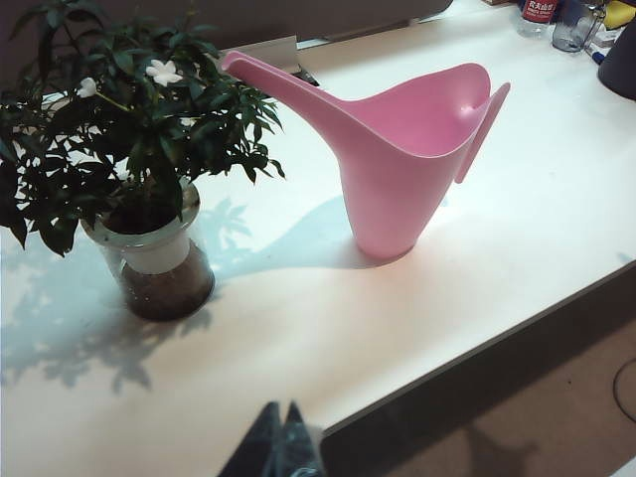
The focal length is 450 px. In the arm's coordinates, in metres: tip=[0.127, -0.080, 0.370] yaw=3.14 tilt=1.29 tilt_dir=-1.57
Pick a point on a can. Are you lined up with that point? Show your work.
Can: at (397, 168)
Spot straight below the gripper: below the picture
Error right in the picture ~ 0.076 m
Error up in the picture ~ 0.318 m
Picture right, in the arm's axes = (cos(yaw), sin(yaw)) = (cos(3.14), sin(3.14)) = (-1.000, 0.002)
Picture up, in the arm's axes = (-sin(yaw), cos(yaw)) = (-0.002, -1.000)
Move = error right * picture right + error up * picture up = 0.076 * (-1.000, 0.002) + 0.318 * (-0.002, -1.000) = (-0.077, -0.318) m
Goal = tip + move = (0.127, -0.080) + (-0.077, -0.318) = (0.050, -0.398) m
Length of the move = sqrt((-0.077)**2 + (-0.318)**2) = 0.327 m
Lined up (within 0.02 m)? 0.327 >= 0.02, so no
